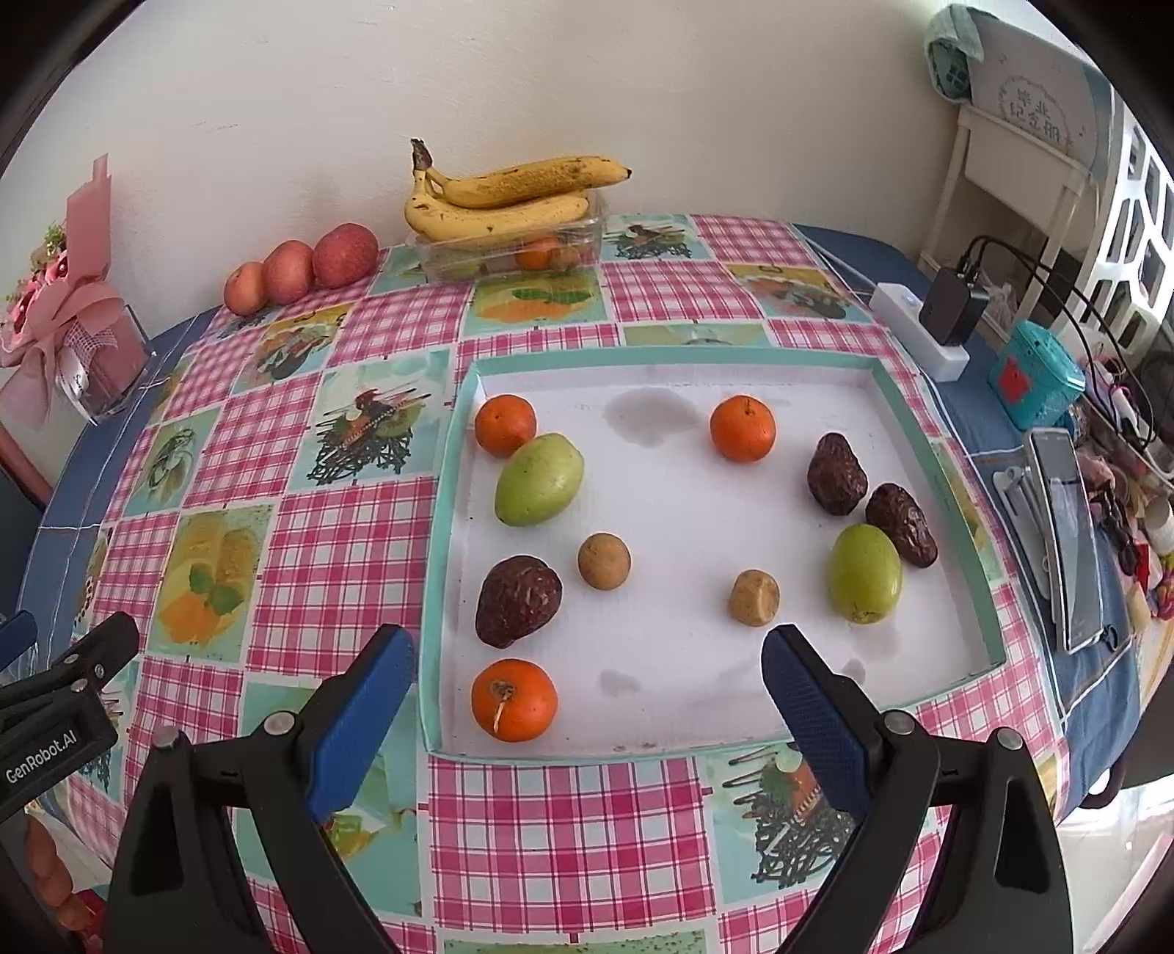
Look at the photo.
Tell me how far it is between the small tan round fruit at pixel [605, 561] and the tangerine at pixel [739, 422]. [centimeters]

A string stretched from the small tan round fruit at pixel [605, 561] to the tangerine at pixel [739, 422] would measure 10.9 cm.

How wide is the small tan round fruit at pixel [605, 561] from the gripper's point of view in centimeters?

The small tan round fruit at pixel [605, 561] is approximately 2.4 cm in width.

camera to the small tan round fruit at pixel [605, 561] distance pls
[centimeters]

Measured from the camera, the small tan round fruit at pixel [605, 561] is 20.3 cm away.

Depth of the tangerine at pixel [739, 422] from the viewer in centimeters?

The camera sees the tangerine at pixel [739, 422] at a depth of 23.5 cm.

